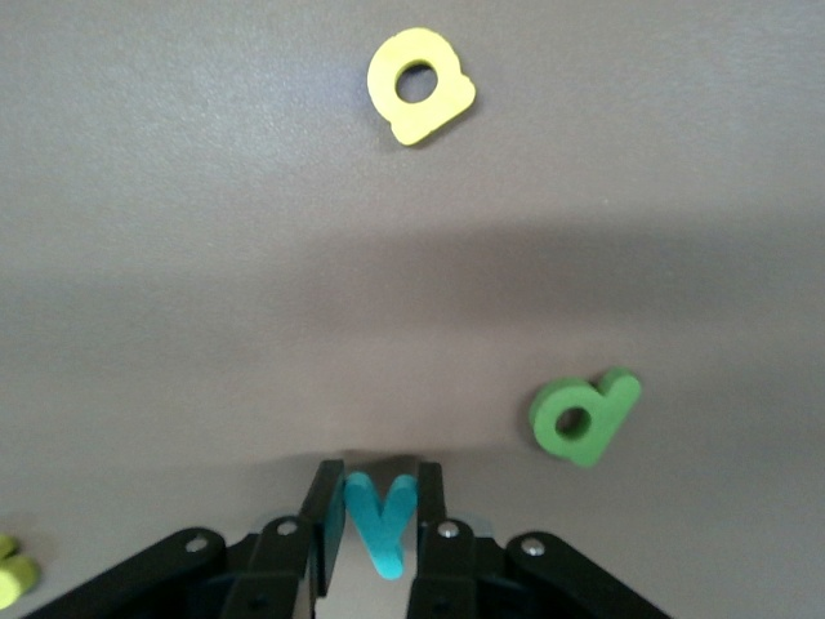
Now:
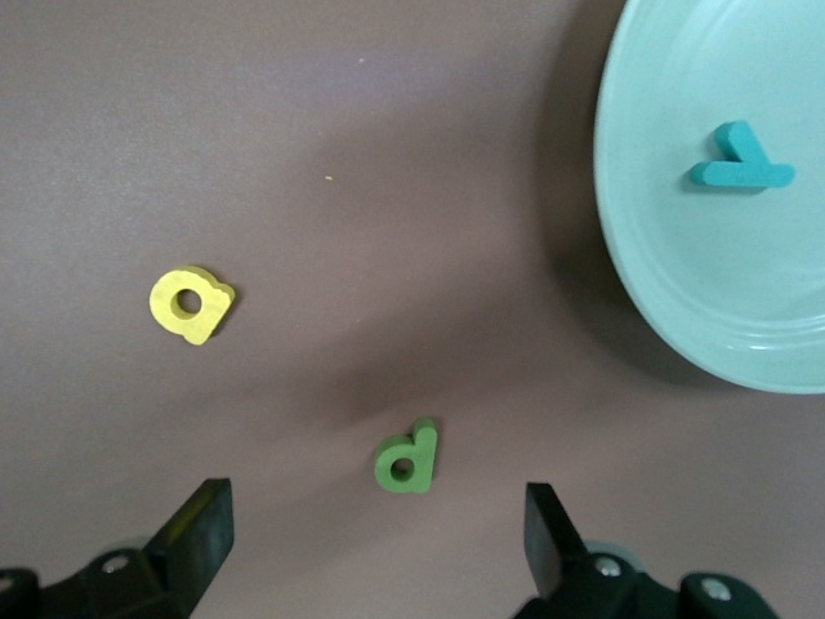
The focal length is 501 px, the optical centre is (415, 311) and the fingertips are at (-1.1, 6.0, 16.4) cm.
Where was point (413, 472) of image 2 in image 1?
[585, 432]
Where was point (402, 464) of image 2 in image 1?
[571, 416]
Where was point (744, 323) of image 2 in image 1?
out of view
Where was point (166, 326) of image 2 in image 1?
[376, 102]
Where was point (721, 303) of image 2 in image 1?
out of view
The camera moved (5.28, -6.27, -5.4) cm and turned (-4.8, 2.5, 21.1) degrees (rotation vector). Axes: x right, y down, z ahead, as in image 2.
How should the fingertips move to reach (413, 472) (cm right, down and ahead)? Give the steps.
In image 1: (585, 432)
Lens distortion: small
Without the rotation = (585, 432) rotated by (4.8, -2.5, -21.1) degrees = (583, 325)
Parallax in x = 583 - 413 = 170 px
Pixels from centre = 583 - 415 = 168 px
Depth = (focal length * move right - pixels from centre * move ahead) / parallax = (501 * 5.28 - 168 * (-5.4)) / 170 = (2645.28 - (-907.2)) / 170 = 3552.48 / 170 = 20.9 cm
Right of the camera = (x - centre x) * depth / focal length = (413 - 415) * 20.9 / 501 = -0.1 cm
Down from the camera = (y - centre y) * depth / focal length = (472 - 311) * 20.9 / 501 = 6.7 cm
Offset = (right, down, depth) - fingertips = (-0.1, 6.7, 20.9) - (-1.1, 6.0, 16.4) = (1.0, 0.7, 4.5) cm
Is that point where the fingertips would close? no
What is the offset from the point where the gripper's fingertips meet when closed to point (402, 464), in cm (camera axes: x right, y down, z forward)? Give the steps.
In image 1: (571, 416)
Lens distortion: small
Without the rotation = (571, 416) rotated by (4.8, -2.5, -21.1) degrees = (566, 315)
Parallax in x = 566 - 402 = 164 px
Pixels from centre = 566 - 415 = 151 px
Depth = (focal length * move right - pixels from centre * move ahead) / parallax = (501 * 5.28 - 151 * (-5.4)) / 164 = (2645.28 - (-815.4)) / 164 = 3460.68 / 164 = 21.1 cm
Right of the camera = (x - centre x) * depth / focal length = (402 - 415) * 21.1 / 501 = -0.5 cm
Down from the camera = (y - centre y) * depth / focal length = (464 - 311) * 21.1 / 501 = 6.4 cm
Offset = (right, down, depth) - fingertips = (-0.5, 6.4, 21.1) - (-1.1, 6.0, 16.4) = (0.6, 0.4, 4.7) cm
Is that point where the fingertips would close? no
